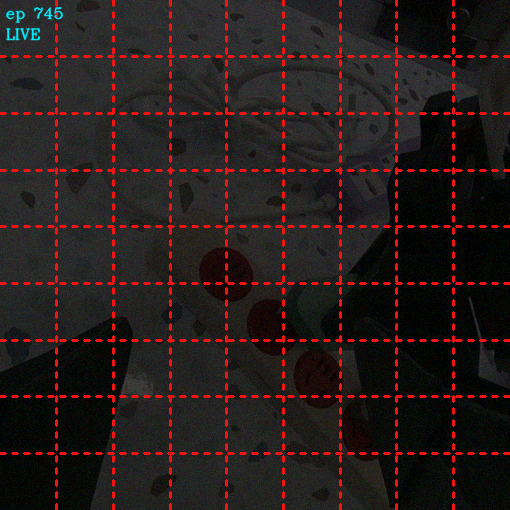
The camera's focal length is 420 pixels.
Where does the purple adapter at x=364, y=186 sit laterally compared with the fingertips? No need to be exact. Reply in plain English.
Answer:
0.10m to the right, roughly.
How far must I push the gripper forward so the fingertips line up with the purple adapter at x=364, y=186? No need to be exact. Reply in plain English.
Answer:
Something like 0.21m.
